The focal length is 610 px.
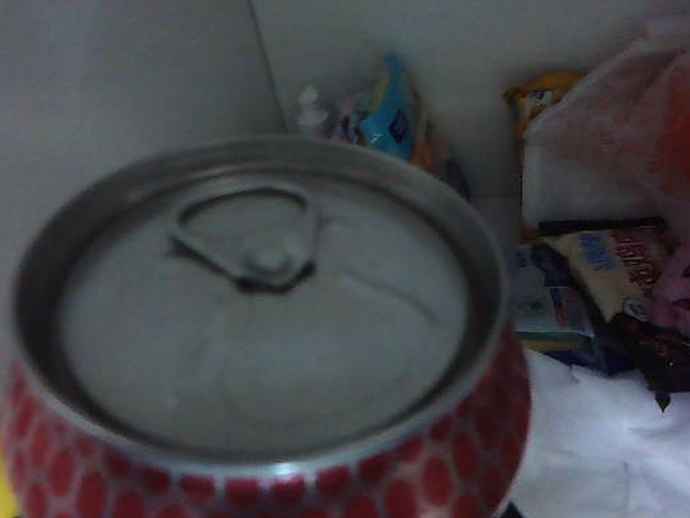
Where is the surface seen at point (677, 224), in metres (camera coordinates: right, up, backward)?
(0.280, 0.030, -0.521)

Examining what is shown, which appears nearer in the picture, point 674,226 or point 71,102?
point 71,102

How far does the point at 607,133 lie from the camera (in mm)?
507

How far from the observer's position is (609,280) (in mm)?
467

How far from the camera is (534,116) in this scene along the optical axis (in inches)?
20.88

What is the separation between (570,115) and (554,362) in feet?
0.697

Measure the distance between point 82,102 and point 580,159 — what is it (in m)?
0.402

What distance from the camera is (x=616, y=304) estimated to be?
44.4 centimetres

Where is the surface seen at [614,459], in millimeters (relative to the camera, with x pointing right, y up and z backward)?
(161, -120, -371)

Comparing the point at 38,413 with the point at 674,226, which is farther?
the point at 674,226

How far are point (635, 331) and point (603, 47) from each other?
246 mm

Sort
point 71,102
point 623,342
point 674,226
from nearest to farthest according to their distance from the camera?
point 71,102, point 623,342, point 674,226

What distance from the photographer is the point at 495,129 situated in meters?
0.577

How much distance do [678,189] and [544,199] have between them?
0.354 ft

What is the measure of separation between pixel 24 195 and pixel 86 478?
268mm

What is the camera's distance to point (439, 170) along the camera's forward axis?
553mm

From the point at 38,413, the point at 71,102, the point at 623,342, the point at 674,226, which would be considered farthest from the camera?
the point at 674,226

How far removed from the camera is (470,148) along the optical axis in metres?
0.592

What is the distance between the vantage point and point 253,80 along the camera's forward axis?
55.3 centimetres

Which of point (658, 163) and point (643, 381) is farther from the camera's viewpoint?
point (658, 163)

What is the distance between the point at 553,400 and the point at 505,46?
304 millimetres

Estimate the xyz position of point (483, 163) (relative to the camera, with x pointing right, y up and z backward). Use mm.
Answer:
(136, 94, -599)

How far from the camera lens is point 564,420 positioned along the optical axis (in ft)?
1.288
